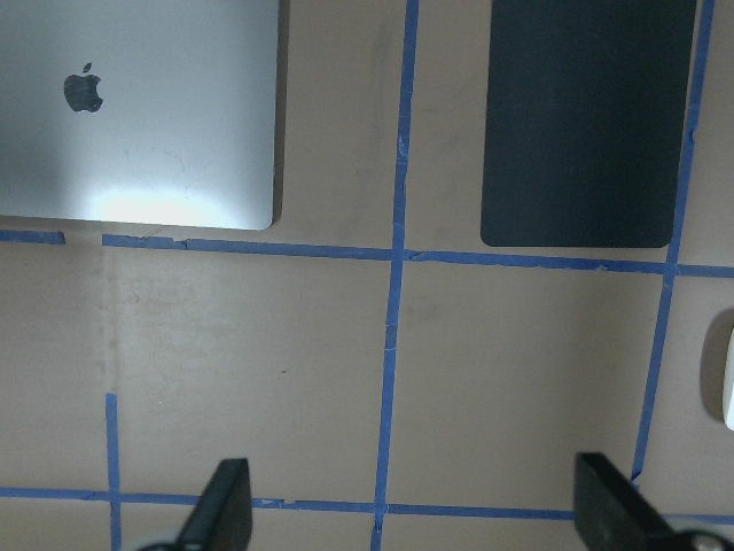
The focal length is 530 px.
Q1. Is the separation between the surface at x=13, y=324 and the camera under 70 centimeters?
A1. Yes

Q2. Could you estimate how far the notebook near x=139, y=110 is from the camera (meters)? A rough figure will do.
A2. 0.43 meters

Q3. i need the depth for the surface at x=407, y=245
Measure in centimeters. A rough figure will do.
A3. 46 centimeters

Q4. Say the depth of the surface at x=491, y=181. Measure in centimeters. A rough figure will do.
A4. 45 centimeters

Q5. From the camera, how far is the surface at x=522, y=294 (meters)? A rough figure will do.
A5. 0.47 meters

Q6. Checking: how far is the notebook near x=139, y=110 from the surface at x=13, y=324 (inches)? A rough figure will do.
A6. 9 inches

